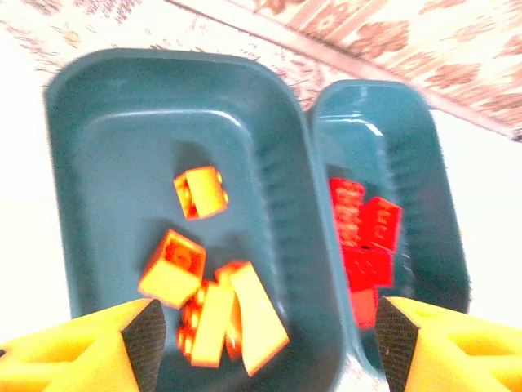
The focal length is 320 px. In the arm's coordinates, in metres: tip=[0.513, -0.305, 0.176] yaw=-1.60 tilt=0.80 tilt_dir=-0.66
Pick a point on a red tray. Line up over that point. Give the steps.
Red tray: pixel (425, 163)
Where the gripper would land: (164, 280)
Offset right in the image ≈ 0.255 m
Offset up in the image ≈ 0.103 m
Image right, in the arm's axes = (cos(yaw), sin(yaw)) = (cos(-1.60), sin(-1.60)) = (-0.029, -1.000)
Image up, in the arm's axes = (-sin(yaw), cos(yaw)) = (1.000, -0.029)
Move = offset right × image right + offset up × image up = 0.255 × (-0.029, -1.000) + 0.103 × (1.000, -0.029) = (0.096, -0.258) m
New position = tip + move = (0.513, -0.305) + (0.096, -0.258) = (0.609, -0.563) m
Length of the move = √(0.096² + (-0.258)²) = 0.275 m
Lined up before the move (within 0.02 m)? 0.275 ≥ 0.02, so no
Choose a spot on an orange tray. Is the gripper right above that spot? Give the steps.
Orange tray: pixel (90, 163)
Where the gripper would land: (164, 280)
Offset right in the image ≈ -0.047 m
Offset up in the image ≈ 0.077 m
Image right, in the arm's axes = (cos(yaw), sin(yaw)) = (cos(-1.60), sin(-1.60)) = (-0.029, -1.000)
Image up, in the arm's axes = (-sin(yaw), cos(yaw)) = (1.000, -0.029)
Move = offset right × image right + offset up × image up = -0.047 × (-0.029, -1.000) + 0.077 × (1.000, -0.029) = (0.078, 0.045) m
New position = tip + move = (0.513, -0.305) + (0.078, 0.045) = (0.591, -0.260) m
Length of the move = √(0.078² + 0.045²) = 0.090 m
Lined up (within 0.02 m)? 0.090 ≥ 0.02, so no
